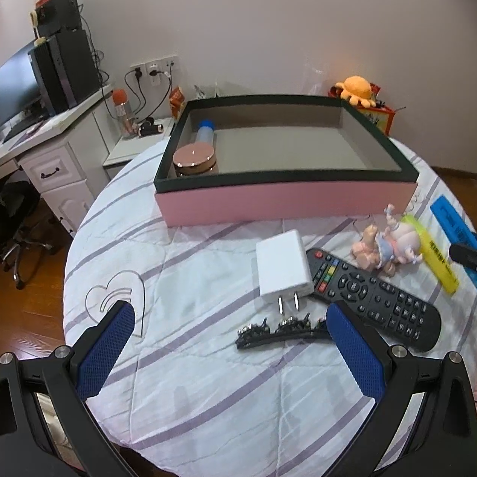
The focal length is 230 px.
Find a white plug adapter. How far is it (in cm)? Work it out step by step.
Location: (284, 264)
Endpoints: (274, 236), (289, 299)
Size in the image = √((289 - 274)² + (299 - 236)²) = 65 px
Physical size ≈ 5.2 cm
Distance from the camera = focal length × physical size / size in the image = 230 × 5.2 / 65 = 18.4 cm
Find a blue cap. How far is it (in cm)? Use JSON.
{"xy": [205, 132], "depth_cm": 31.7}
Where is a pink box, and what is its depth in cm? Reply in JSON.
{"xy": [283, 204], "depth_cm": 21.8}
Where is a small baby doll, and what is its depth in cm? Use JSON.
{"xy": [390, 243], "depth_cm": 17.8}
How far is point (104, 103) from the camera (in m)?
0.872
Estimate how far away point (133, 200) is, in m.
0.269
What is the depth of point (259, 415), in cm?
12.1
